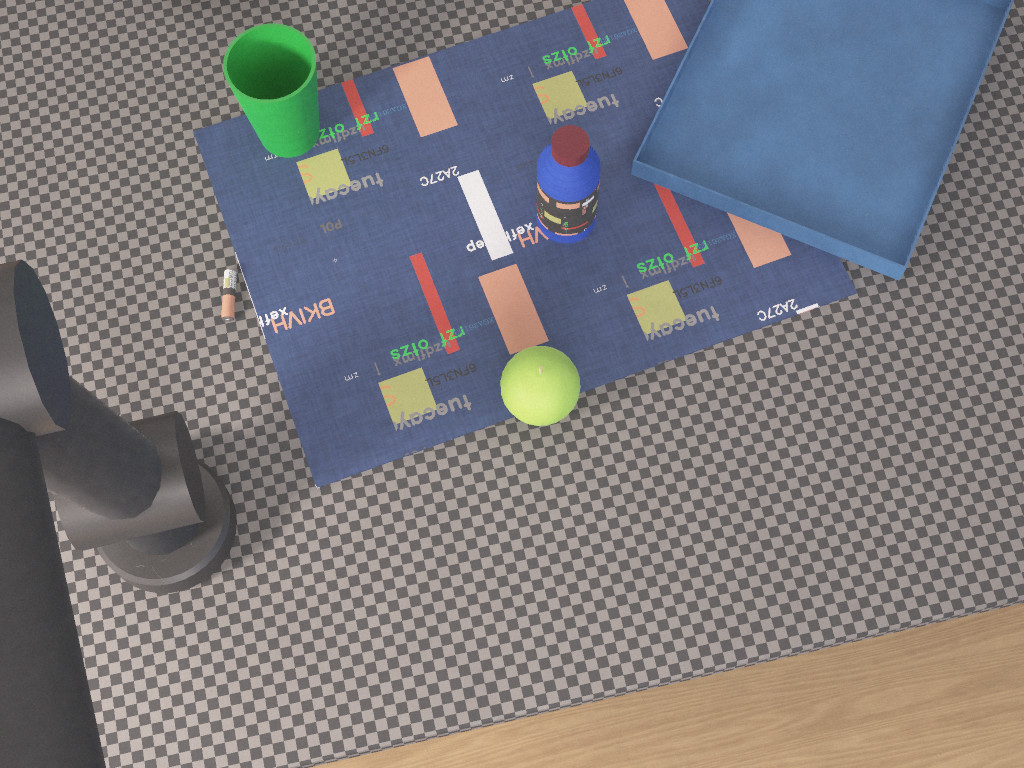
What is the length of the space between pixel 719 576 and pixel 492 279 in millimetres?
312

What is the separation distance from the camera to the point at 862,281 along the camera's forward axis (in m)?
1.225

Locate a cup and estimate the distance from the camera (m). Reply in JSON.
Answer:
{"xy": [276, 75], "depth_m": 1.246}

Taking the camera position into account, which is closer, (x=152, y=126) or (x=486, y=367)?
(x=486, y=367)

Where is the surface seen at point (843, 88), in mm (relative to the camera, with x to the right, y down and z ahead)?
(294, -262, 1287)

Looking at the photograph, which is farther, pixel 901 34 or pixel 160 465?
pixel 901 34

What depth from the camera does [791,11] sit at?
131.6cm

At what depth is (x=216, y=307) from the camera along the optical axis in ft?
4.008

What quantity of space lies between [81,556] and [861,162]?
732 mm

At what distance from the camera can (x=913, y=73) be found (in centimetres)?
129.2

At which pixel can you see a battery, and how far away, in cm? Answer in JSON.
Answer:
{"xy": [229, 295], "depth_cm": 121.4}

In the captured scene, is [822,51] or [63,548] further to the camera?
[822,51]

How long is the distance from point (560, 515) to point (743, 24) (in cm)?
48.9

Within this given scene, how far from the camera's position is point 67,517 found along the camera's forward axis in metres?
0.993

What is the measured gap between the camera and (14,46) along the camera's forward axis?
4.317 ft

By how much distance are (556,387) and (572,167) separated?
0.569 feet

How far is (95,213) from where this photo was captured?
4.116ft

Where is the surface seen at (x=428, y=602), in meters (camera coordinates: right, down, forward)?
(-0.065, 0.170, 1.131)

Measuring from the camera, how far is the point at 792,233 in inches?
48.46
